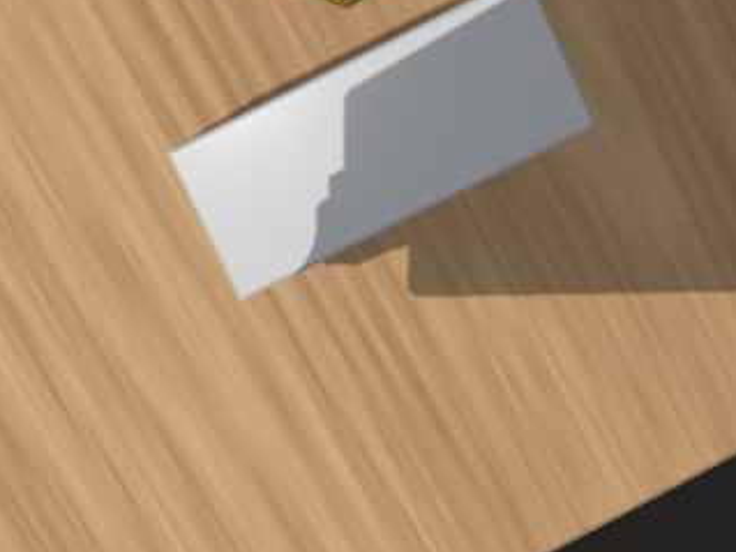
**Question:** Depth to the box at (384, 137), please. [millimetres]
**Answer:** Estimated at 195 mm.

**Question:** Need depth of the spot at pixel (88, 377) from the camera. [millimetres]
**Answer:** Looks like 245 mm.

**Question:** The spot at pixel (711, 347) closer than 600 mm to the lens? True or false?
**Answer:** true

